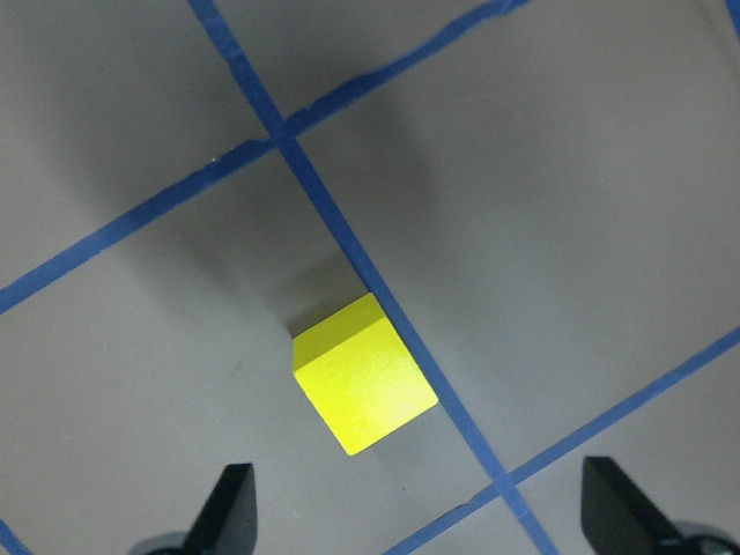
Input: Does the direction the gripper faces take it within 2 in of the block? (Y/N)
Output: Y.
Input: How far ahead of the fingertips is the block, measured along the gripper's pointing direction (inches)? Leave out the unit.
Output: 3
